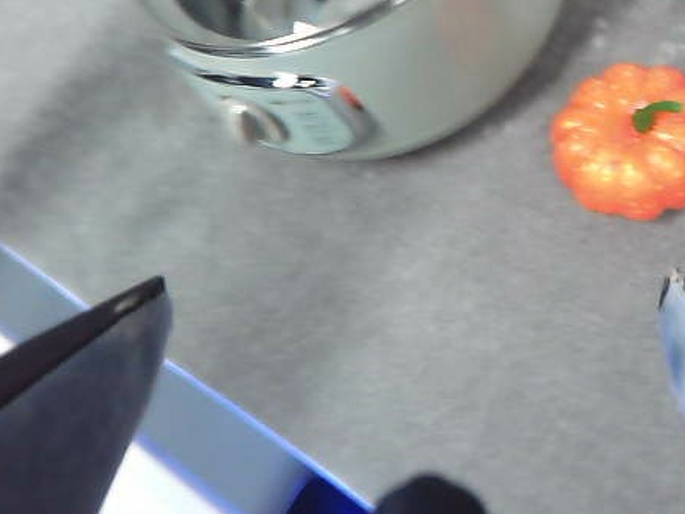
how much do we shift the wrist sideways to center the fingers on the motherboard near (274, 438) not in view
Is there a pot in view? yes
At which pixel can you see the pumpkin, and how far away, in centimeters? (634, 137), 34.1cm
